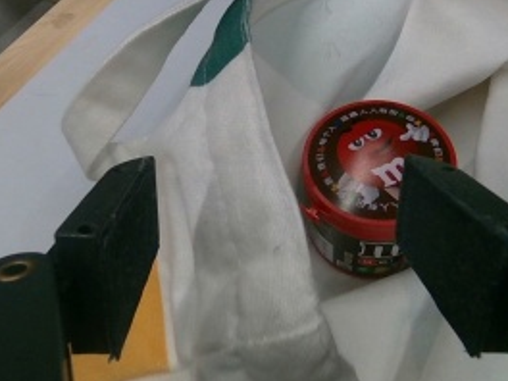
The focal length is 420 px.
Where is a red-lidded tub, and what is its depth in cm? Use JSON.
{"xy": [360, 141], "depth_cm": 18.3}
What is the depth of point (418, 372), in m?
0.171
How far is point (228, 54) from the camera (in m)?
0.136
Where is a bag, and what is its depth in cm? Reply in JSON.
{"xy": [476, 25], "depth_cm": 22.8}
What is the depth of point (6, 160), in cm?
32.1
